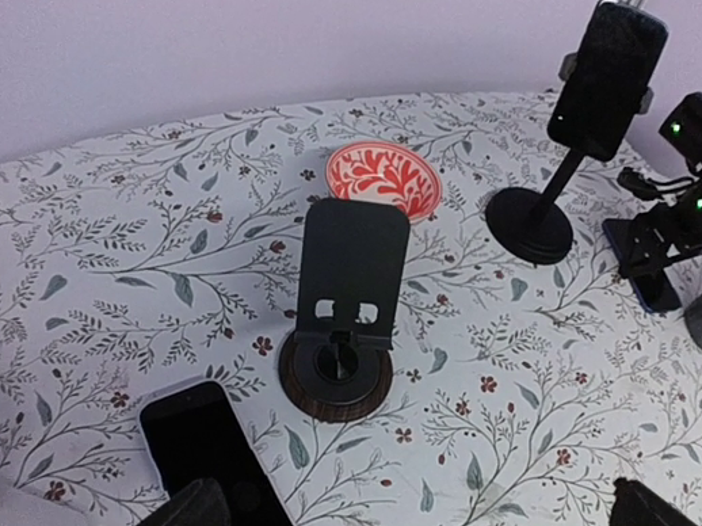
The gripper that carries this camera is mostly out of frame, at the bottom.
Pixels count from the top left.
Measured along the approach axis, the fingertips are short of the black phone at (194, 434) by 15.5 cm.
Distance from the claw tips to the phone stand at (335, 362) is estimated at 27.4 cm.
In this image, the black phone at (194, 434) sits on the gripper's left.
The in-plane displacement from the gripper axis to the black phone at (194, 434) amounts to 15.9 cm to the left and 14.1 cm down.
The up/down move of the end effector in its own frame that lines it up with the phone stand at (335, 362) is 12.8 cm down.
